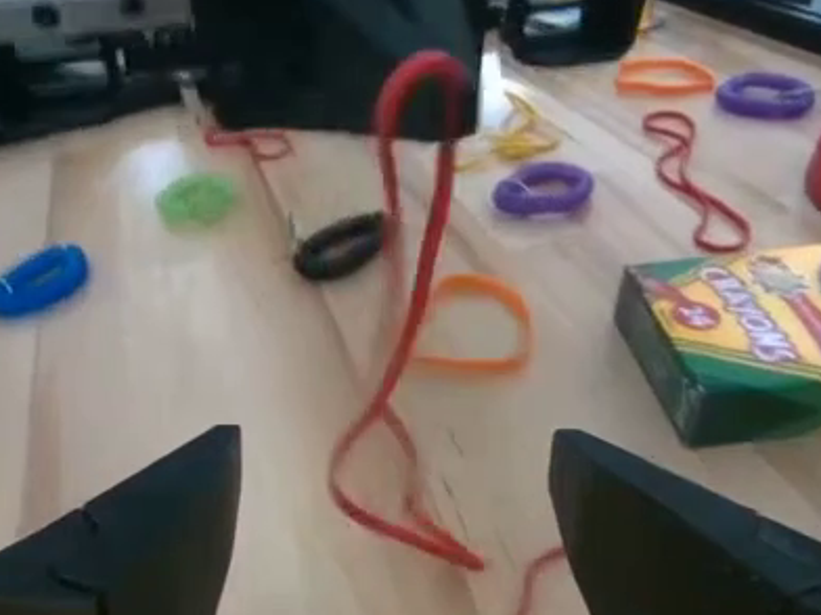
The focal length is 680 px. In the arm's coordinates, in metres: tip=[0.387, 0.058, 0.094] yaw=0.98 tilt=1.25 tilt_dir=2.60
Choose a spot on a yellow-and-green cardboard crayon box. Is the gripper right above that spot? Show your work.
Yellow-and-green cardboard crayon box: at (794, 342)
Going straight down, the gripper lands: below the image
Offset right in the image: about 0.130 m
Offset up in the image: about 0.102 m
Image right, in the arm's axes = (cos(yaw), sin(yaw)) = (cos(0.98), sin(0.98)) = (0.557, 0.830)
Image up, in the arm's axes = (-sin(yaw), cos(yaw)) = (-0.830, 0.557)
Move = offset right * image right + offset up * image up = 0.130 * (0.557, 0.830) + 0.102 * (-0.830, 0.557) = (-0.012, 0.165) m
New position = tip + move = (0.387, 0.058) + (-0.012, 0.165) = (0.375, 0.223) m
Length of the move = sqrt((-0.012)^2 + 0.165^2) = 0.165 m
Lined up (within 0.02 m)? 0.165 >= 0.02, so no
